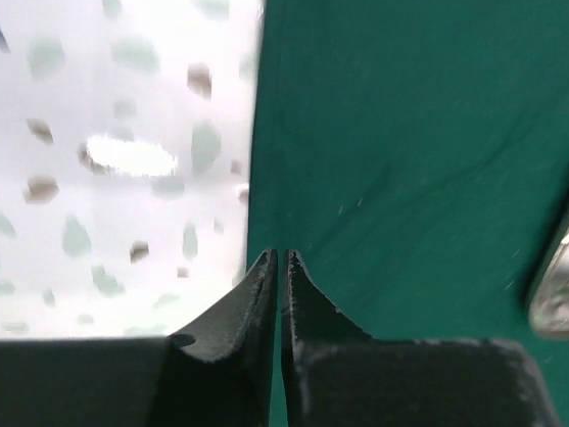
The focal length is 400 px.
**How far away is the green cloth at 441,79 from the hand's fingertips in centimeters? Tell me briefly.**
From the fingertips, the distance to the green cloth at 441,79 comes to 10.8 cm.

